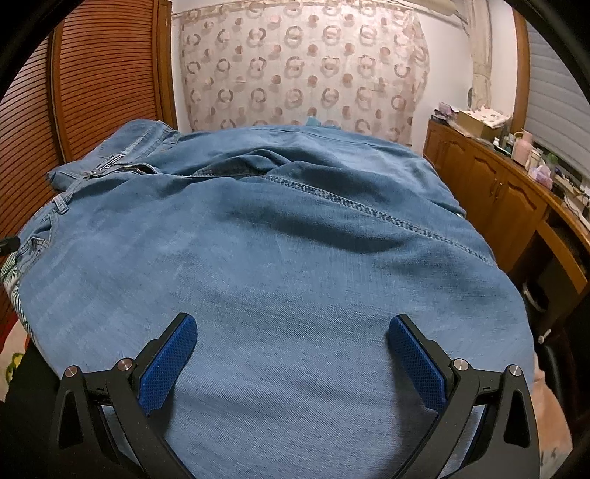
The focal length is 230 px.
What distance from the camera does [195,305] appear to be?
134 mm

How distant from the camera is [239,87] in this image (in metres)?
1.691

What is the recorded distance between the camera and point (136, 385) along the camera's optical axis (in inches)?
2.37

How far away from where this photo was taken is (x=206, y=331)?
12.2 cm

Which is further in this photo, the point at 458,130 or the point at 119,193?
the point at 458,130

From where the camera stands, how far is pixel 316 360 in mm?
108

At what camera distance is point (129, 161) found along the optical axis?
33.9cm

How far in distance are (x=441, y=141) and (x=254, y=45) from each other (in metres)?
1.705

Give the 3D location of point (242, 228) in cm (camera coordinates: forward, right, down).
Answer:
(18.9, -3.4, -1.4)

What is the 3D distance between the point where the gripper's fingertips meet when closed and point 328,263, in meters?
0.049

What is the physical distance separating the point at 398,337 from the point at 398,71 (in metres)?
2.111

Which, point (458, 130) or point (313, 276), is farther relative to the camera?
point (458, 130)

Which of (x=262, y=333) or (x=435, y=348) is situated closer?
(x=435, y=348)

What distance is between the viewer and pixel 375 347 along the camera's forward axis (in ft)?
0.365

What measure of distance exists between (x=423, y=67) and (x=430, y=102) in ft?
1.061

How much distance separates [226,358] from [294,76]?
6.761 feet

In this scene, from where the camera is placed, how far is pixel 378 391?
9.2cm

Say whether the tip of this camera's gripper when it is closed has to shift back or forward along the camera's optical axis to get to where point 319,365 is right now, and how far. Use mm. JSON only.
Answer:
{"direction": "back", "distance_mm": 23}

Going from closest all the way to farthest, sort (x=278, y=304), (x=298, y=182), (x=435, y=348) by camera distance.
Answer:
(x=435, y=348), (x=278, y=304), (x=298, y=182)

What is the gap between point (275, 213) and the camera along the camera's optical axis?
195 millimetres

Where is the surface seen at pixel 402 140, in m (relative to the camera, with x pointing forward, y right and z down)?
(1.707, 1.011, -0.907)

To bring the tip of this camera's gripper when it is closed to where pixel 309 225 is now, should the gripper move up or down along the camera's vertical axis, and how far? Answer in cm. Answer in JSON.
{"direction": "up", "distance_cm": 5.2}

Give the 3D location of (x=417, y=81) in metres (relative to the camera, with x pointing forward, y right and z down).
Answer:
(1.365, 1.095, -1.350)

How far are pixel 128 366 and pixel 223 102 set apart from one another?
222.9cm

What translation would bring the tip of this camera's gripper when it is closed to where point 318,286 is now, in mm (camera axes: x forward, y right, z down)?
(16, 20, -11)

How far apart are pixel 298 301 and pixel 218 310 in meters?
0.047

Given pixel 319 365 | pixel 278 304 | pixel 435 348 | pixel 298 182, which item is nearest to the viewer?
pixel 435 348
